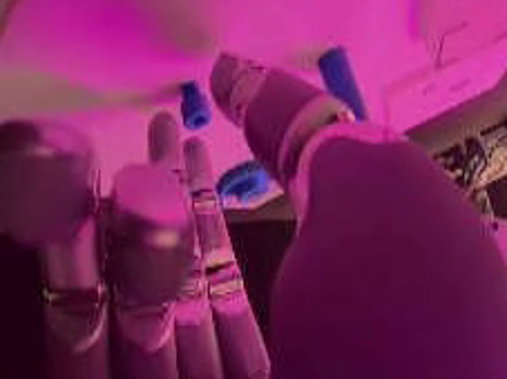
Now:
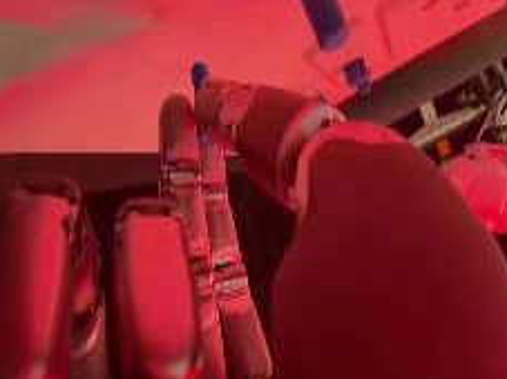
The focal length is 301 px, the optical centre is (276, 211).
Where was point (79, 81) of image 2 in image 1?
[92, 129]
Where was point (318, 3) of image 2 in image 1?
[342, 94]
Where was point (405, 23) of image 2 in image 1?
[405, 101]
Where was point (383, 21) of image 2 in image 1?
[385, 100]
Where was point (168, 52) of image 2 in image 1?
hidden
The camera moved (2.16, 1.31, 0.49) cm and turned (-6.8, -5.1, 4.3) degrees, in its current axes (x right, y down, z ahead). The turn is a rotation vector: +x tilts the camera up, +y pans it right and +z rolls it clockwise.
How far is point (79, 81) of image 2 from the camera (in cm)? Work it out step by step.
Match in image 1: (92, 129)
Lens distortion: too large to triangulate
Estimated depth ≈ 14.7 cm
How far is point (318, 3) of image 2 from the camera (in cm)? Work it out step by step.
Match in image 1: (342, 94)
Lens distortion: too large to triangulate
Estimated depth ≈ 13.0 cm
